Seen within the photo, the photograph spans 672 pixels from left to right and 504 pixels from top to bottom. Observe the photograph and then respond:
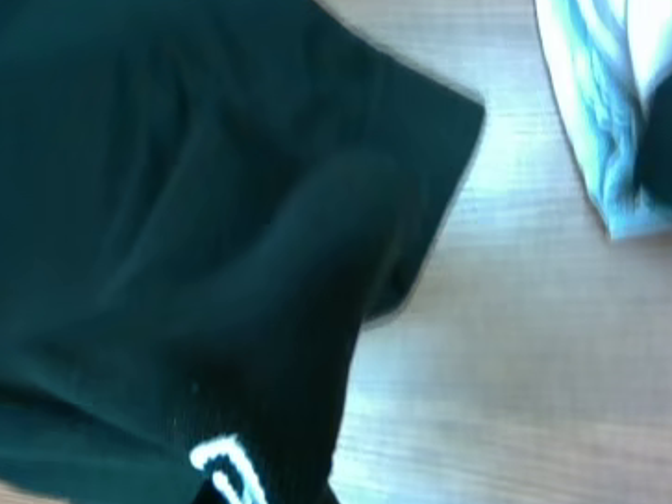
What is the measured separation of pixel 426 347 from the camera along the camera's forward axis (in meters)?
0.347

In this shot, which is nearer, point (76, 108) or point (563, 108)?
point (563, 108)

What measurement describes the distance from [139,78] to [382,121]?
15.4 cm

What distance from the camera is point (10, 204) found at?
379 millimetres

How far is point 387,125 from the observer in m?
0.340

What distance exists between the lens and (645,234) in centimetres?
32.7

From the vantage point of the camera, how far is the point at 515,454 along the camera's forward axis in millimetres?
340

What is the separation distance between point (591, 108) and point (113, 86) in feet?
0.901

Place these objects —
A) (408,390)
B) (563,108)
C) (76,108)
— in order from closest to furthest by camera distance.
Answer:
1. (563,108)
2. (408,390)
3. (76,108)

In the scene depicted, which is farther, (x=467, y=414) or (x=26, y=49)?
(x=26, y=49)

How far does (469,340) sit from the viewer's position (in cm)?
34.3

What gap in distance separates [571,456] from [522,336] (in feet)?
0.224

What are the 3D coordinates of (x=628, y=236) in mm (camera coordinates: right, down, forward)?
(149, -8, 328)

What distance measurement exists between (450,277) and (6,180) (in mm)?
293

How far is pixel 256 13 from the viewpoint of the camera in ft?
1.161

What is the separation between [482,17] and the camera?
1.112 ft

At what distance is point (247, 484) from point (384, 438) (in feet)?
0.951

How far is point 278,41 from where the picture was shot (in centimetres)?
35.1

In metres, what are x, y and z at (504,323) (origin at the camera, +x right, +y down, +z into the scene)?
(0.090, 0.039, 0.340)

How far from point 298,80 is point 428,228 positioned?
113 millimetres

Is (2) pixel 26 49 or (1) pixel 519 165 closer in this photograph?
(1) pixel 519 165

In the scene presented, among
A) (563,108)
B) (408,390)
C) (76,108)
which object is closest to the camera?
(563,108)

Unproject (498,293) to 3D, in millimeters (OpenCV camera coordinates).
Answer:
(87, 23, 340)
